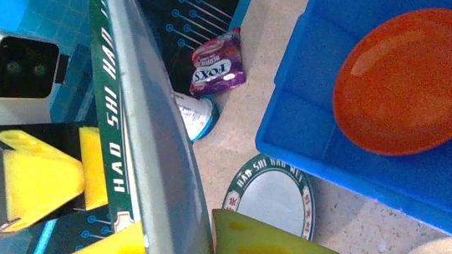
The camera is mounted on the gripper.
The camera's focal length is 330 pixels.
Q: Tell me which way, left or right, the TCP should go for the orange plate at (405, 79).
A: right
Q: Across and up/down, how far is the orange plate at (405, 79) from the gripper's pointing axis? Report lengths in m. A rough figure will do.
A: right: 0.21 and down: 0.05
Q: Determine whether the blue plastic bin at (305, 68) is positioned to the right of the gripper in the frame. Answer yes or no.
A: yes
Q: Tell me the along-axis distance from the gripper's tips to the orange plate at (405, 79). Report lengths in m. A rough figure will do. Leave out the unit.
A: 0.24
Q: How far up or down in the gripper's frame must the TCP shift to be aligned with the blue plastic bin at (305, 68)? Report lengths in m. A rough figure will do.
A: down: 0.05
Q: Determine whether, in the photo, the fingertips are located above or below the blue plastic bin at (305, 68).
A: below
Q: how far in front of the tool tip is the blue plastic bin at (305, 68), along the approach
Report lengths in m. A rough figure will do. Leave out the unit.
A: 0.28
